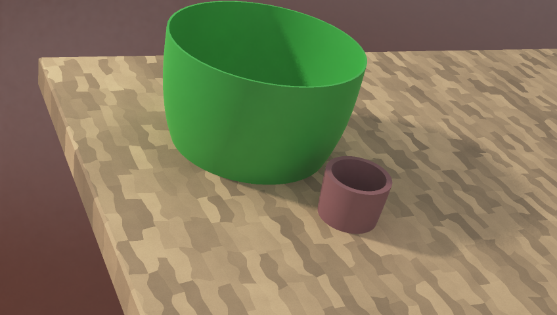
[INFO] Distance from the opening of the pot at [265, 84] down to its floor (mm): 86
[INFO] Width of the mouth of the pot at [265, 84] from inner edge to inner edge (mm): 153
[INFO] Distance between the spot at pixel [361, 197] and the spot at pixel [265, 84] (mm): 102
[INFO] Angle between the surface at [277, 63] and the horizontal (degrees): 82
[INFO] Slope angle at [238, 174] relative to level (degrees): 71
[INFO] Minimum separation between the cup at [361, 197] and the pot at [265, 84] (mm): 16
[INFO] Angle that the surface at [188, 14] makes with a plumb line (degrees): 0
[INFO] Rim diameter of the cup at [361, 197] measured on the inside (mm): 41
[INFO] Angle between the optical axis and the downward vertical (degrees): 59
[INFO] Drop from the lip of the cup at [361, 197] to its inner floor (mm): 34
